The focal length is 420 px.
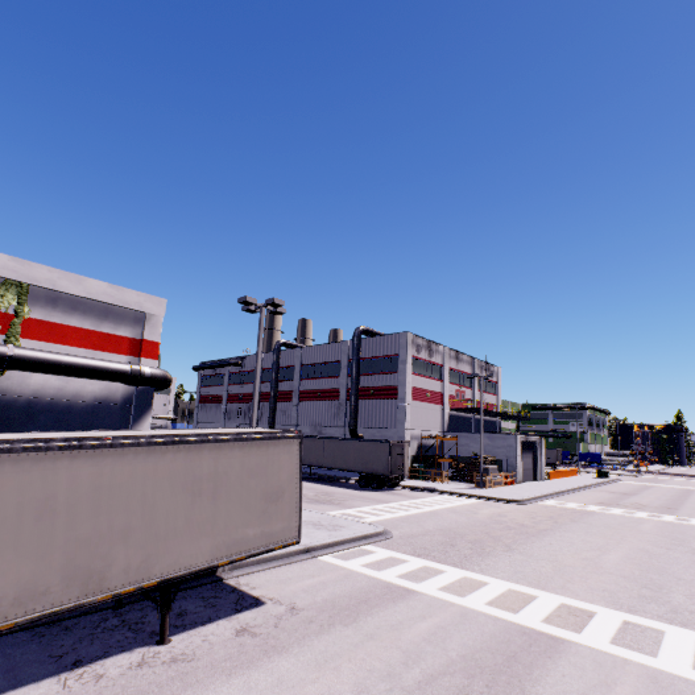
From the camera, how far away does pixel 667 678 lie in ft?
25.5

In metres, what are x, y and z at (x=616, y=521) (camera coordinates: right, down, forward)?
(15.80, 10.33, 24.80)

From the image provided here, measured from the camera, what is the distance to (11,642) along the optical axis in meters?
7.58

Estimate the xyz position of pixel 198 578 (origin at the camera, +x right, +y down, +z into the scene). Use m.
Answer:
(-4.15, 6.46, 11.34)

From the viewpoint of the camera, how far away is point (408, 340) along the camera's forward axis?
144 feet

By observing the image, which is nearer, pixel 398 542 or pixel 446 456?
pixel 398 542

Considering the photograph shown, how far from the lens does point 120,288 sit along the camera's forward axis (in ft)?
70.7

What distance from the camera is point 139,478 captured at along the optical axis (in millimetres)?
7721

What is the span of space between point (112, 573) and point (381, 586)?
7465mm

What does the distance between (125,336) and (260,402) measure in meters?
37.3

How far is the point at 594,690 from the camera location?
7241mm

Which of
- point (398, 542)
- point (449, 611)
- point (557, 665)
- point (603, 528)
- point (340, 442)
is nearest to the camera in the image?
point (557, 665)

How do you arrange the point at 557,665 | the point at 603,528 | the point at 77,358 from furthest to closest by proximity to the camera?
the point at 603,528 > the point at 77,358 > the point at 557,665

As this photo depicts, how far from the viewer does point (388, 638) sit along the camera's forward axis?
866 centimetres

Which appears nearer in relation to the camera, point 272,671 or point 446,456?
point 272,671

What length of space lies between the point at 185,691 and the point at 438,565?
9753 millimetres

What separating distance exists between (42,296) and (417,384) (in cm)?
3413

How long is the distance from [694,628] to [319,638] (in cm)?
917

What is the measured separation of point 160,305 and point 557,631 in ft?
72.5

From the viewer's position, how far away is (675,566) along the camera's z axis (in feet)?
51.4

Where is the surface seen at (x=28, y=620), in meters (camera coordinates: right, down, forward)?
(-4.94, 4.24, 6.19)

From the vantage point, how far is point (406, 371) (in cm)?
4323
